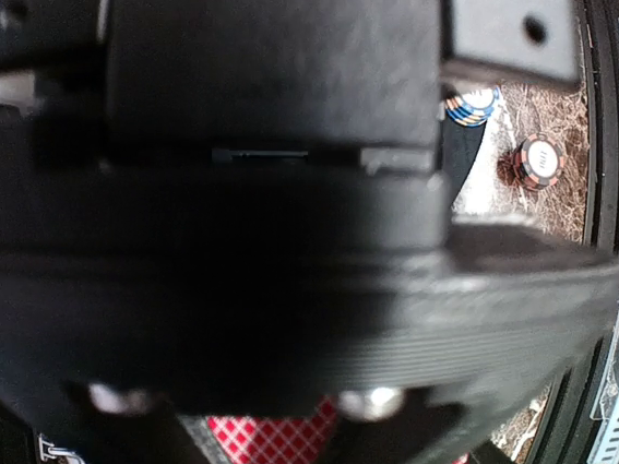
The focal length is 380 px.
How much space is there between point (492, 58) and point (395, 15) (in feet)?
0.033

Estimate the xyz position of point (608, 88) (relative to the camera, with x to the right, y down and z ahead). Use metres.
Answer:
(0.283, -0.132, 0.256)

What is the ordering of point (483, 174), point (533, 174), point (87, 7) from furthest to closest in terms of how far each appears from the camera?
point (483, 174), point (533, 174), point (87, 7)

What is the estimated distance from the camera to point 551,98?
0.855 feet

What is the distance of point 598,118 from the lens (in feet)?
0.842

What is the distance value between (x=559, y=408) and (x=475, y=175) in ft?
0.712

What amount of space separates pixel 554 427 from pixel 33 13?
381 millimetres

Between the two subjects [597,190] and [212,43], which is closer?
[212,43]

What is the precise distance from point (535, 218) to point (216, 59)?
0.973ft

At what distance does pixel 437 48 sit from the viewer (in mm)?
28

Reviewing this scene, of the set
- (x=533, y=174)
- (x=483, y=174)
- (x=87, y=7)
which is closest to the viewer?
(x=87, y=7)

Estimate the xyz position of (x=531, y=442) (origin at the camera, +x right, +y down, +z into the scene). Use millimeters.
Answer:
(192, 183, 250)

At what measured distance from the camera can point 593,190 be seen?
0.255 meters

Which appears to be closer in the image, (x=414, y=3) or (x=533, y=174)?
(x=414, y=3)

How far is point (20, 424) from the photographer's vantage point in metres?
0.252

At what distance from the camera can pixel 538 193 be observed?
259 millimetres

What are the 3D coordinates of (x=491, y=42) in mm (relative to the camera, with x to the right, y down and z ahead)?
(17, -17, 28)

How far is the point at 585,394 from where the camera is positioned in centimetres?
24.8

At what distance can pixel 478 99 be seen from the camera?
24.7 cm

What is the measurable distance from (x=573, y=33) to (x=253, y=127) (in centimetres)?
3.5

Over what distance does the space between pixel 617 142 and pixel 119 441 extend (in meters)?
0.389

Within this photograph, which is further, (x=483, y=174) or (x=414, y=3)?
(x=483, y=174)

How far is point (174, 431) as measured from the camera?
0.046 m
